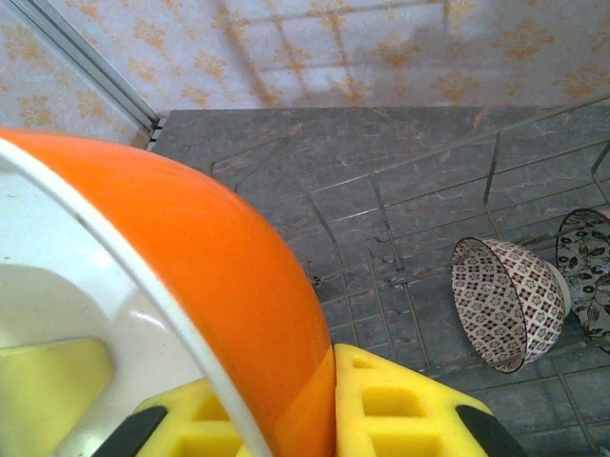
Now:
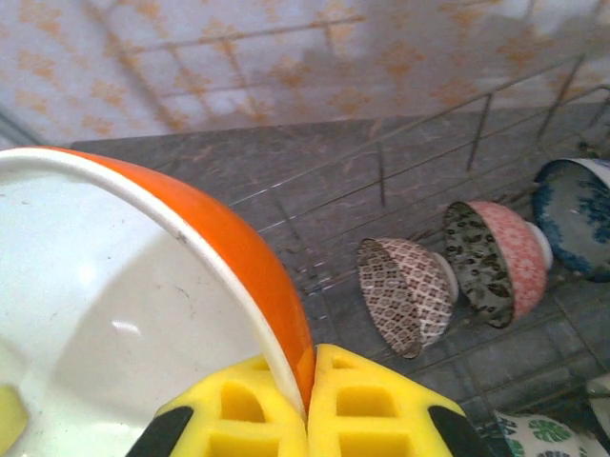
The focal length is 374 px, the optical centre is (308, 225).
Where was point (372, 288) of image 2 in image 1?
[463, 289]
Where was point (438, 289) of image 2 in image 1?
[552, 304]
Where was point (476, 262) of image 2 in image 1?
[592, 277]
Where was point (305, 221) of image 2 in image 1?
[394, 209]
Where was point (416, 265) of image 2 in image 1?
[529, 273]
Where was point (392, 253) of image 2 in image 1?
[501, 257]
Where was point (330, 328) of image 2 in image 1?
[411, 324]
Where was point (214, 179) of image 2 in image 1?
[303, 157]
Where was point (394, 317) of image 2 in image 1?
[485, 324]
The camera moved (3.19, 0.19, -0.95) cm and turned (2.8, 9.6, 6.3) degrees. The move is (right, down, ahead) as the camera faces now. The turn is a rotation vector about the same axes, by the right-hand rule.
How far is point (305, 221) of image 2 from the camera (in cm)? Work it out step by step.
Match in image 1: (394, 209)
Lens distortion: small
Without the rotation = (394, 209) rotated by (-2.8, -9.6, -6.3) degrees = (329, 222)
Shift in x = 329 - 305 = 24 px
Pixels from centre = 329 - 308 = 21 px
Depth = (focal length × move right - pixels from centre × move ahead) / shift = (374 × 3.19 - 21 × (-0.95)) / 24 = (1193.06 - (-19.95)) / 24 = 1213.01 / 24 = 50.5 cm
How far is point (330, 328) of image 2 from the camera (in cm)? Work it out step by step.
Match in image 1: (411, 324)
Lens distortion: small
Without the rotation = (411, 324) rotated by (-2.8, -9.6, -6.3) degrees = (358, 332)
Shift in x = 358 - 330 = 28 px
Pixels from centre = 358 - 308 = 50 px
Depth = (focal length × move right - pixels from centre × move ahead) / shift = (374 × 3.19 - 50 × (-0.95)) / 28 = (1193.06 - (-47.5)) / 28 = 1240.56 / 28 = 44.3 cm
